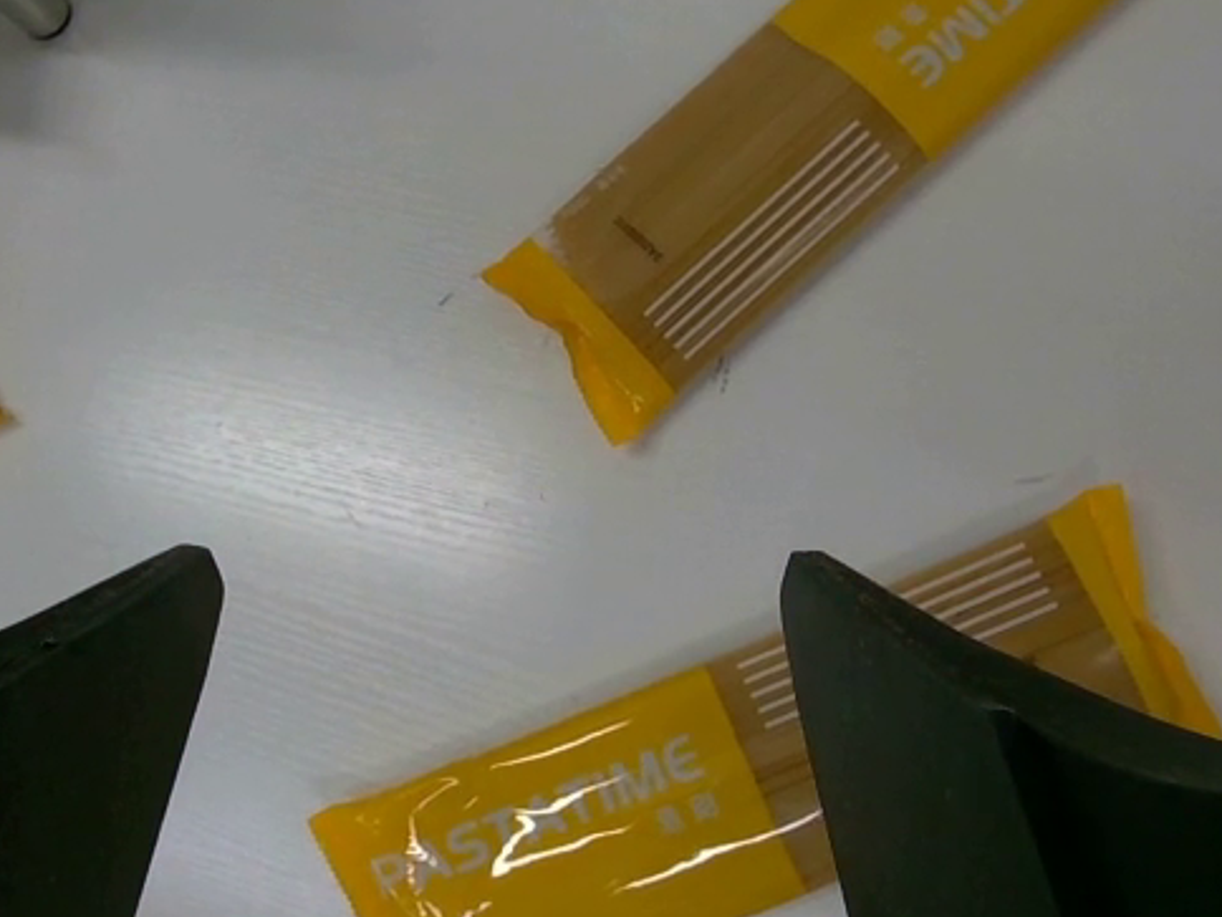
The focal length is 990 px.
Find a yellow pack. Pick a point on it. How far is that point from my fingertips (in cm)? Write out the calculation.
Where the fingertips would meet: at (495, 570), depth ≈ 14.9 cm
Yellow pack: at (834, 107), depth ≈ 37.5 cm
Ahead = object depth - fingertip depth = 37.5 - 14.9 = 22.6 cm
Right of the fingertips ≈ 11.9 cm
Down from the fingertips ≈ -14.6 cm
Straight-line distance = √(ahead² + right² + down²) = √(22.6² + 11.9² + (-14.6)²) = 29.4 cm
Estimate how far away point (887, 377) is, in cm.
37.7
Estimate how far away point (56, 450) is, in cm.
43.5
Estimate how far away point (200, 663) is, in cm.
14.3
